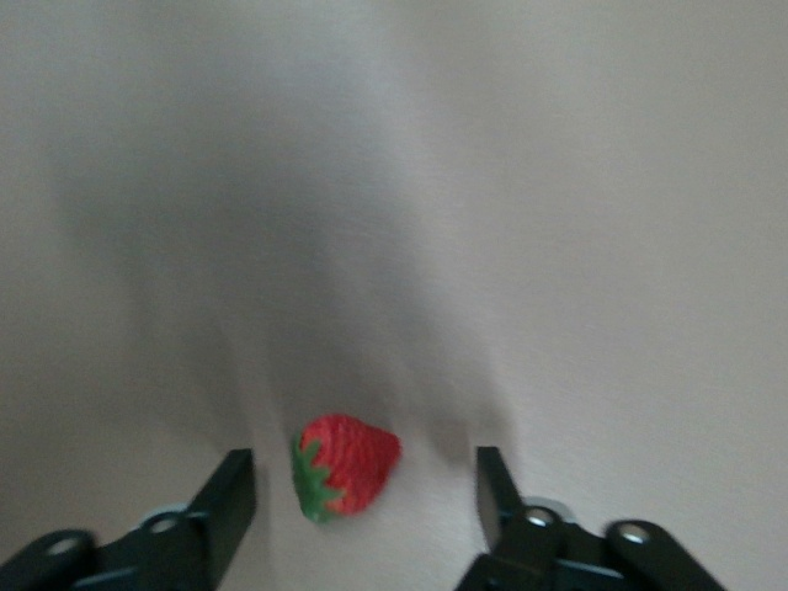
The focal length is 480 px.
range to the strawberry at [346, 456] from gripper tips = 1.4 centimetres
